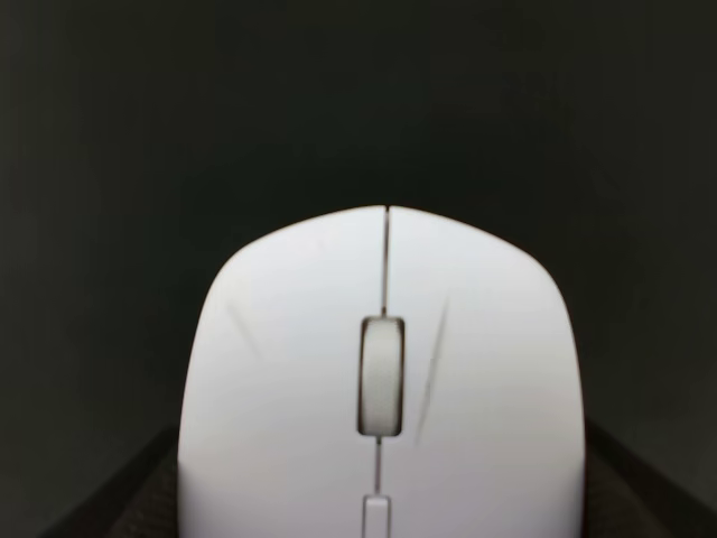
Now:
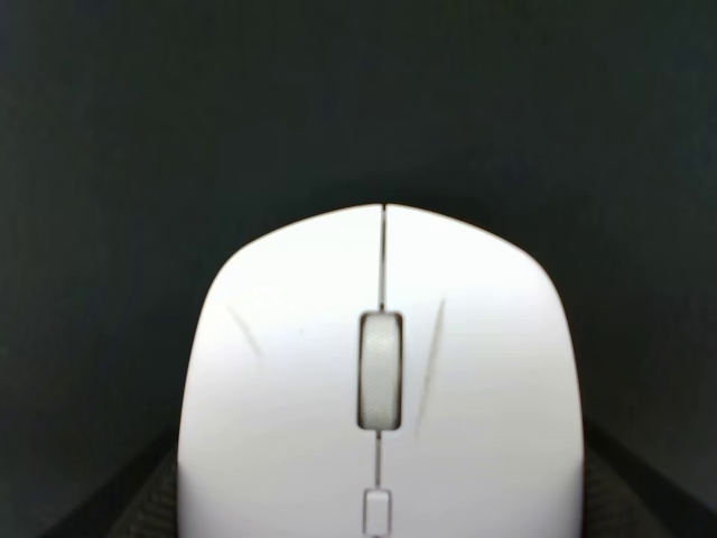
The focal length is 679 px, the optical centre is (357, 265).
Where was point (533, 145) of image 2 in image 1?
[472, 114]
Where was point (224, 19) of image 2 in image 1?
[205, 35]
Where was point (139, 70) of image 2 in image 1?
[141, 83]
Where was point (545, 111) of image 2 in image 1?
[479, 85]
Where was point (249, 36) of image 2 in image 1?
[227, 47]
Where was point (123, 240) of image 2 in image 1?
[141, 225]
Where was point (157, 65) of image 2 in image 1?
[155, 78]
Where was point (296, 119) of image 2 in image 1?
[272, 111]
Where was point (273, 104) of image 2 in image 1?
[252, 101]
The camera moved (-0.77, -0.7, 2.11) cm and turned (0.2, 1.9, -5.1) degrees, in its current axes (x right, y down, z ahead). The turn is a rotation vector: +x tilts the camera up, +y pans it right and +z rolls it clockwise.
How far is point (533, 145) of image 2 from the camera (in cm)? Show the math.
Same point in image 1: (472, 114)
Lens distortion: small
With the camera's turn undone = (472, 114) rotated by (-0.2, -1.9, 5.1) degrees = (462, 127)
Parallax in x = 462 - 533 = -71 px
Pixels from centre = 462 - 357 = 105 px
Depth = (focal length · move right - pixels from centre · move ahead) / parallax = (679 · (-0.77) - 105 · 2.11) / (-71) = (-522.83 - 221.55) / (-71) = -744.38 / (-71) = 10.5 cm
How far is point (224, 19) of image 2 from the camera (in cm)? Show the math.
Same point in image 1: (205, 35)
Lens distortion: small
With the camera's turn undone = (205, 35) rotated by (-0.2, -1.9, 5.1) degrees = (203, 22)
Parallax in x = 203 - 224 = -21 px
Pixels from centre = 203 - 357 = -154 px
Depth = (focal length · move right - pixels from centre · move ahead) / parallax = (679 · (-0.77) - (-154) · 2.11) / (-21) = (-522.83 - (-324.94)) / (-21) = -197.89 / (-21) = 9.4 cm
